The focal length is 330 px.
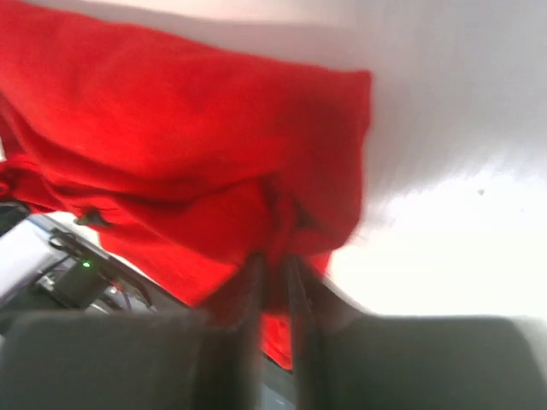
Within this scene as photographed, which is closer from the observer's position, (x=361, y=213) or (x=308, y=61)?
(x=308, y=61)

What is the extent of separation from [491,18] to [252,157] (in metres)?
0.094

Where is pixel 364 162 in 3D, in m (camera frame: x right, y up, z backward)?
(0.036, 0.020, -0.128)

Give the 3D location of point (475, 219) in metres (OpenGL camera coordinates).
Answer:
(0.077, -0.002, -0.121)

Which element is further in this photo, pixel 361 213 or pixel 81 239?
pixel 81 239

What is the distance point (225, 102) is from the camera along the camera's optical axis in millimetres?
130

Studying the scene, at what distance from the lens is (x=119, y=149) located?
0.152 meters

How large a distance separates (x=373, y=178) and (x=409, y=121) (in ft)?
0.094

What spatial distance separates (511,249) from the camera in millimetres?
122

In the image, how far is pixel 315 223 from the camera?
0.150 meters

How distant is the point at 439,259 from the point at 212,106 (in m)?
0.119

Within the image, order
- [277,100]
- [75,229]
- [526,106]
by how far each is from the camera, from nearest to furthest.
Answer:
[526,106]
[277,100]
[75,229]

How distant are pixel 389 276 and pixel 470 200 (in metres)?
0.065

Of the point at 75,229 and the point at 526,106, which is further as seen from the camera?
the point at 75,229

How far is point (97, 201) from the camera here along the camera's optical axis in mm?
192

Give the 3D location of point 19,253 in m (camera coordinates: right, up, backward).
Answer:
(-0.587, -0.089, -0.740)

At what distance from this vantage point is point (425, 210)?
130 millimetres

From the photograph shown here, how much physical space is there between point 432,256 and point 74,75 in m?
0.180

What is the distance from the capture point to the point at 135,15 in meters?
0.132

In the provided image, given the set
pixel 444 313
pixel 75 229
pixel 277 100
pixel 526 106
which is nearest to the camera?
pixel 526 106

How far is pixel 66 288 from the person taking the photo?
454 millimetres

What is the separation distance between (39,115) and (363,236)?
0.169 metres

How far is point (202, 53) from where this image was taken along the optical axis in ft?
0.415
